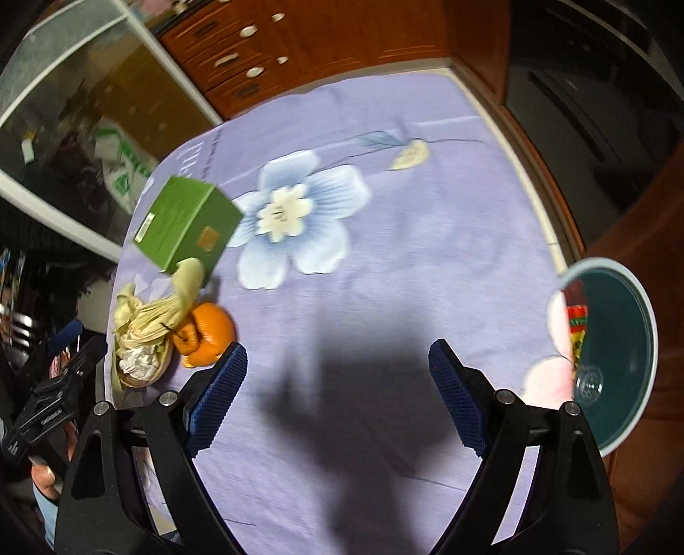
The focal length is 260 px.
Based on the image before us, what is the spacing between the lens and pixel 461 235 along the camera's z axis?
0.199m

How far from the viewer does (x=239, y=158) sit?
0.322m

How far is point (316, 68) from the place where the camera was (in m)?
0.988

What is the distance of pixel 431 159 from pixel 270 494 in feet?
1.157

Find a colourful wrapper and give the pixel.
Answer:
[577, 329]

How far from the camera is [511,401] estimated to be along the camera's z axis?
0.064 meters

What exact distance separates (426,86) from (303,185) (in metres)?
0.226

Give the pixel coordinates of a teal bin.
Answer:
(620, 350)

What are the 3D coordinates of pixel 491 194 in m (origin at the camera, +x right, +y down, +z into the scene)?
(0.139, -0.074, 0.201)

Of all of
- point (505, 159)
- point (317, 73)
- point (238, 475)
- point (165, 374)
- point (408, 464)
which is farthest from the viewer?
point (317, 73)

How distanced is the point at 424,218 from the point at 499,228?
67mm

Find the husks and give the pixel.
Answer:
[158, 316]

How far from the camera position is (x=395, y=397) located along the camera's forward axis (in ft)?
0.571

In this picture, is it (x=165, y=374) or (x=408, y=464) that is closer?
(x=408, y=464)

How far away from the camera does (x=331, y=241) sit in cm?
23.4

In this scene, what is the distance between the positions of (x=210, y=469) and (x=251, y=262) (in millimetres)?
226

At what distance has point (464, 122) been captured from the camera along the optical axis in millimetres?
237

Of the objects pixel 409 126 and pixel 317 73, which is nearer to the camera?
pixel 409 126

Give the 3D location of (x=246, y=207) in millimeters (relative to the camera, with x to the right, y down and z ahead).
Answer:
(-105, -78, 281)

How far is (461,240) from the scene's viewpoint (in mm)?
198
